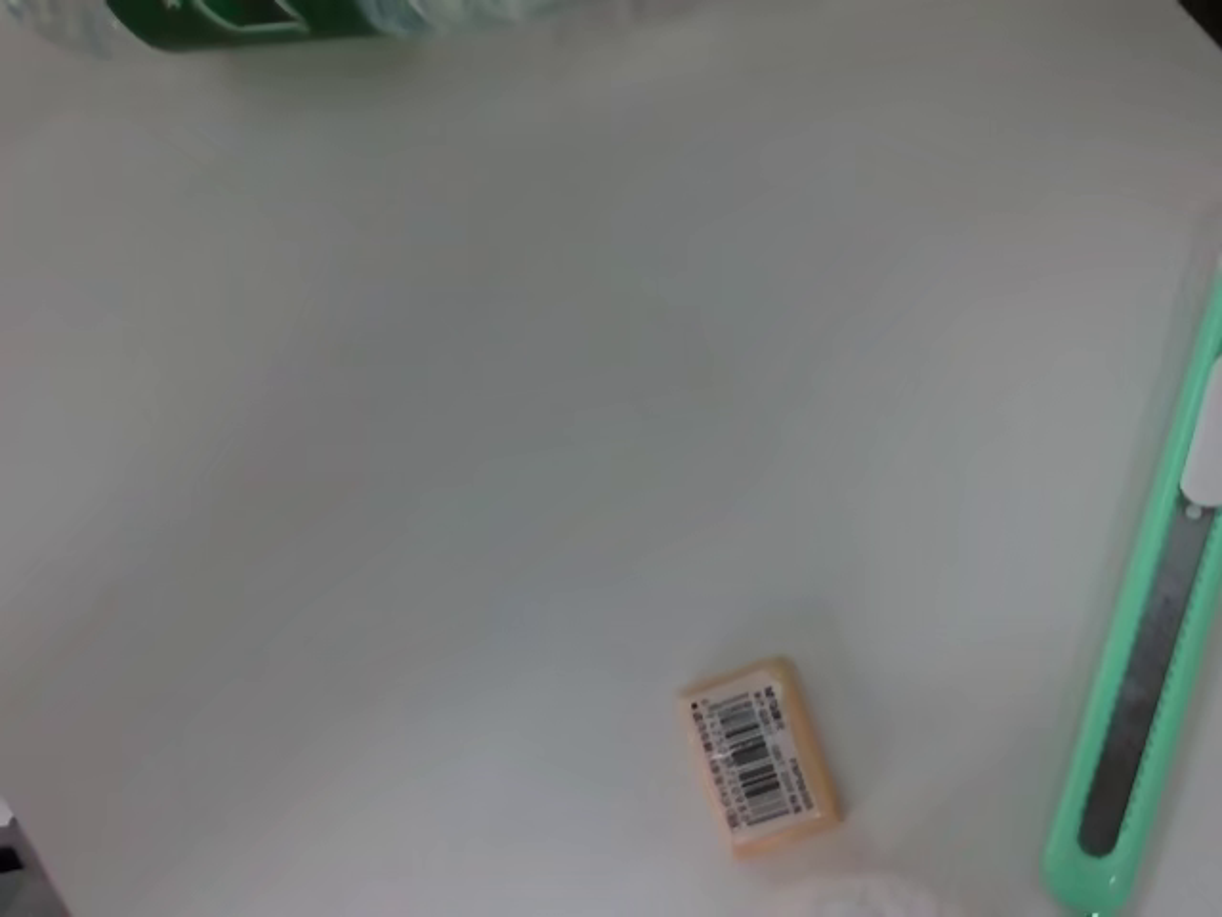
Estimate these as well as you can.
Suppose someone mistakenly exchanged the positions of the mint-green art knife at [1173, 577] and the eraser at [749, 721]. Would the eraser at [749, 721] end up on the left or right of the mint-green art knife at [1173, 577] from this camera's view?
Right

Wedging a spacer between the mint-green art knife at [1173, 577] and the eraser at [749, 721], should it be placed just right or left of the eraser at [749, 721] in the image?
Right

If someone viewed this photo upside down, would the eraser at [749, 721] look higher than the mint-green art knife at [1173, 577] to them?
Yes

